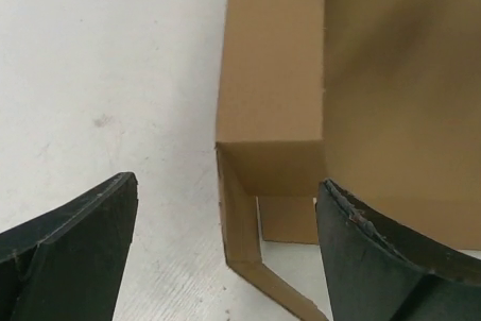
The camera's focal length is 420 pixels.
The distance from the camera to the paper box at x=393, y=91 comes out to 455 millimetres.
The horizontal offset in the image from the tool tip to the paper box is 170 millimetres right.
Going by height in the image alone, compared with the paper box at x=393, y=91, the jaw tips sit lower.
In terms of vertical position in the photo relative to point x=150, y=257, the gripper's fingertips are further up.
